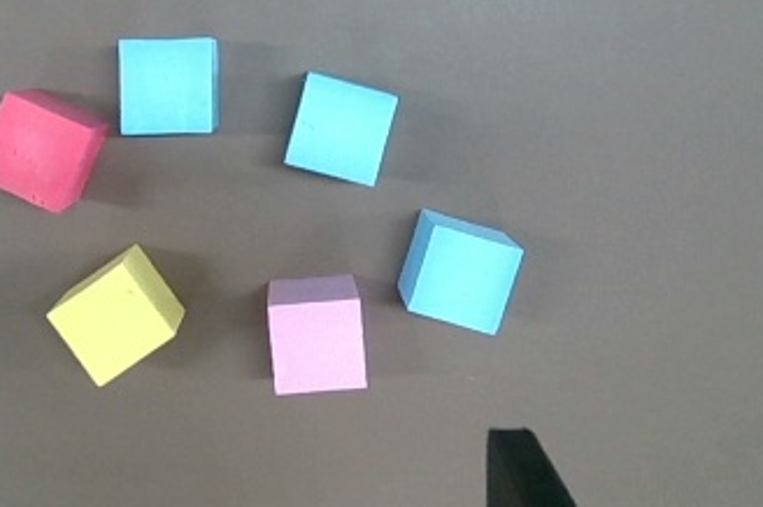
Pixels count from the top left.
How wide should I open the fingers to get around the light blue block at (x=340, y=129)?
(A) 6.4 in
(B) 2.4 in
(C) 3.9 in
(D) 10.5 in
(B) 2.4 in

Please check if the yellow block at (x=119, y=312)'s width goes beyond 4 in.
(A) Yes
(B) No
(B) No

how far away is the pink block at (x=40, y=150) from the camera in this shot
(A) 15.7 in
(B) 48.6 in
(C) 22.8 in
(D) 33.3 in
(C) 22.8 in

